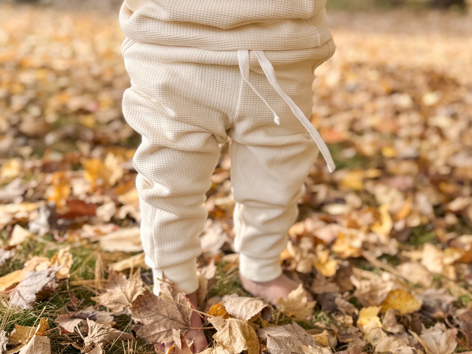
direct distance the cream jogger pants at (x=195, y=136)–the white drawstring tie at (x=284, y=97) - 11.7 centimetres
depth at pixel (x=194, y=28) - 100.2 centimetres
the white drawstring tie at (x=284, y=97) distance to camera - 101.5 centimetres
